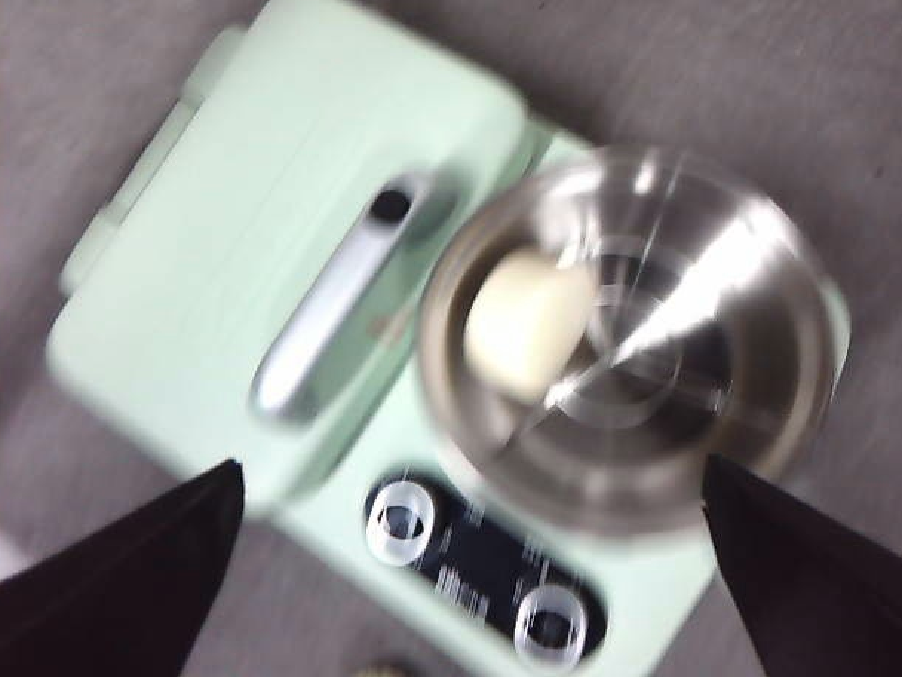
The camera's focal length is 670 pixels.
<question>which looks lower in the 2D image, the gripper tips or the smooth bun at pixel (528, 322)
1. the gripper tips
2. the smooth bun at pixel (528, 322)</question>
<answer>1</answer>
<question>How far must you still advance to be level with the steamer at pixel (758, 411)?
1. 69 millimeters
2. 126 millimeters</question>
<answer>2</answer>
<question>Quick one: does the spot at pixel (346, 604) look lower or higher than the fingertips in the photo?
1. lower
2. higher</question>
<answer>1</answer>
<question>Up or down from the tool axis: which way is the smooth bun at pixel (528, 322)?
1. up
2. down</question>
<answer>2</answer>
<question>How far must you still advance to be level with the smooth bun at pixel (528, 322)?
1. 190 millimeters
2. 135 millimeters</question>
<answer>2</answer>
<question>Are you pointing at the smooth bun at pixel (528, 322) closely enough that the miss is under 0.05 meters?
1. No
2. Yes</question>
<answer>2</answer>
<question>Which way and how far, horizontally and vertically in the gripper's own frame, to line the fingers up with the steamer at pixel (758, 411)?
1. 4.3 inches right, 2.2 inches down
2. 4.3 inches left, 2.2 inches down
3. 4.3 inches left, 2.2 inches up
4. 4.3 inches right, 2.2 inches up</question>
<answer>1</answer>
